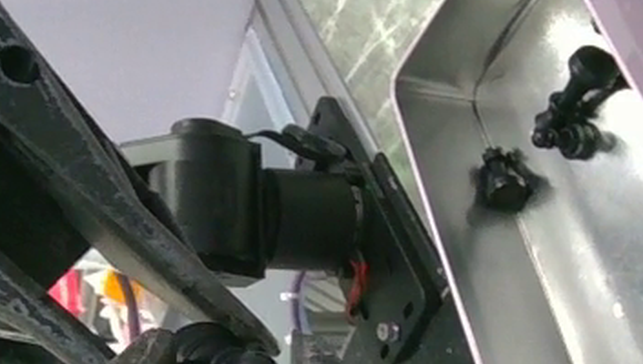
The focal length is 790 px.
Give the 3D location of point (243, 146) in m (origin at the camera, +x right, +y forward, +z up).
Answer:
(-0.044, 0.441, 0.019)

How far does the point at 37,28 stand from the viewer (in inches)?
26.24

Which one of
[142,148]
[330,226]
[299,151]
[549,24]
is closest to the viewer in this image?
[549,24]

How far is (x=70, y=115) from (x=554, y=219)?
9.45 inches

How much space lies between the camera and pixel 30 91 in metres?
0.17

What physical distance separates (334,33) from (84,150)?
42.9 cm

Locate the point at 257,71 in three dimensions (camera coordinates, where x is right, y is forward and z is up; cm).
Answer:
(-5.8, 70.6, 9.6)

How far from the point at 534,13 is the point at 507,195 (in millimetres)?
83

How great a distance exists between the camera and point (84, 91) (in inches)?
28.40

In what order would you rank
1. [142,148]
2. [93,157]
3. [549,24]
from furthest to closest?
[142,148] → [549,24] → [93,157]

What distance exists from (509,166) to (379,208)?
0.380 ft

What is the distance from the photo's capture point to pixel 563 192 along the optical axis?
1.132 ft

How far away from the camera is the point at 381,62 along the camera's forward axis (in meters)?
0.51

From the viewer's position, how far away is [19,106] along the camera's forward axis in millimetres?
163

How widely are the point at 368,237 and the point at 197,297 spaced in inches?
12.96

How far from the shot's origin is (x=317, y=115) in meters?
0.56

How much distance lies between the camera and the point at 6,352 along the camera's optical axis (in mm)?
190

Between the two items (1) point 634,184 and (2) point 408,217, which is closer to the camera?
(1) point 634,184

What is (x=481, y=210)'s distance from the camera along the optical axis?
0.37 m

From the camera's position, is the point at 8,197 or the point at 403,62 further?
the point at 403,62

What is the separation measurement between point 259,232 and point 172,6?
0.33 metres

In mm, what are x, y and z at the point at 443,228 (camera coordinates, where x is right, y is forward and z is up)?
(53, 349, -21)

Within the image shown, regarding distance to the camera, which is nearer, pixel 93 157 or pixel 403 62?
pixel 93 157
